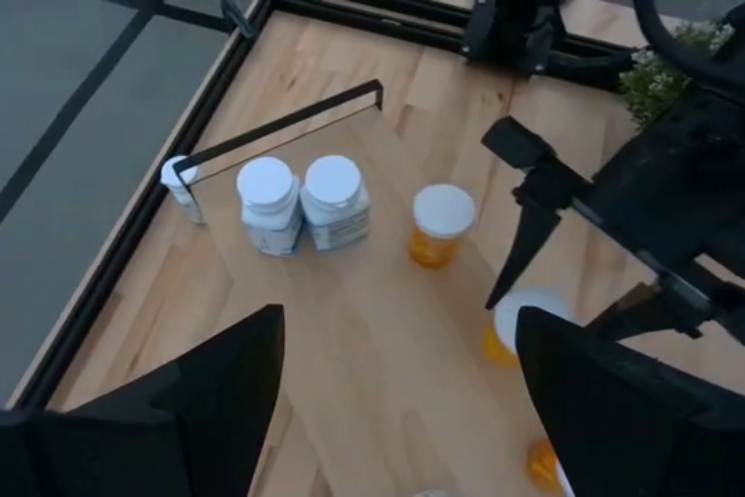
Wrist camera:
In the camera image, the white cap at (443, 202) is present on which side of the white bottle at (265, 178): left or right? Right.
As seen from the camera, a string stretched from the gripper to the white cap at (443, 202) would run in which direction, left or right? Right.
